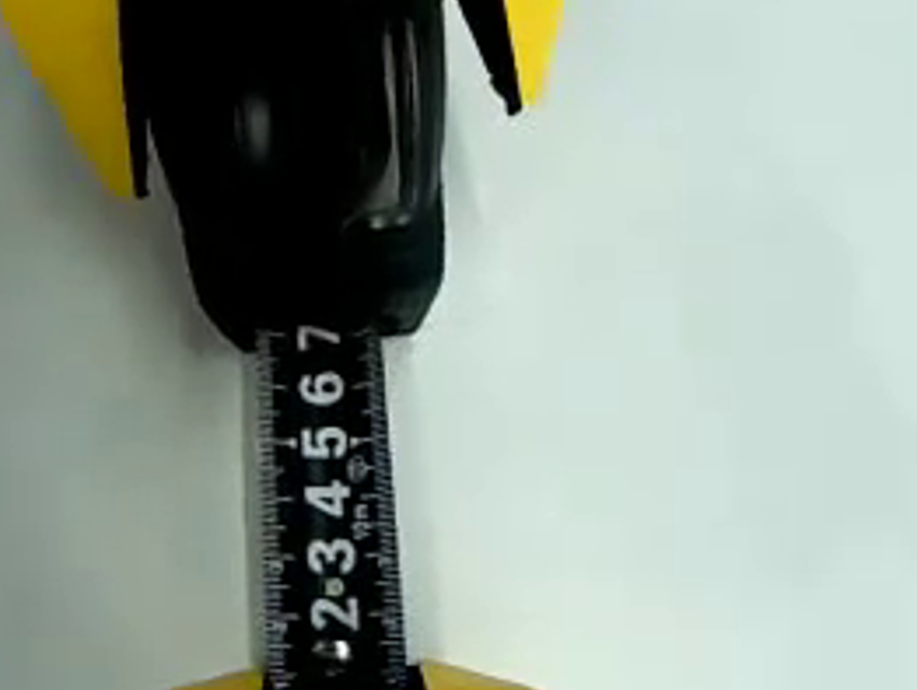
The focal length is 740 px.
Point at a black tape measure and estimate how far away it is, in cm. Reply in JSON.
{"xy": [334, 653], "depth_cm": 11.5}
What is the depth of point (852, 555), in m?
0.13
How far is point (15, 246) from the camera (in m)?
0.16
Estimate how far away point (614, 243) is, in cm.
15.2
